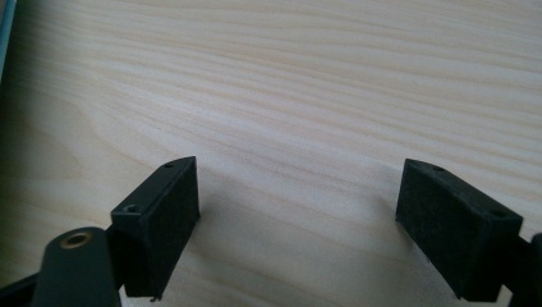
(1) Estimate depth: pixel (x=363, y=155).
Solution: 116 millimetres
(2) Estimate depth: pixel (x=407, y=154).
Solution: 116 millimetres
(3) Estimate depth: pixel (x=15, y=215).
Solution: 103 millimetres
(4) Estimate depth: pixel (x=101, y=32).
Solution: 156 millimetres
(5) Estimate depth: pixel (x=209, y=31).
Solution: 156 millimetres
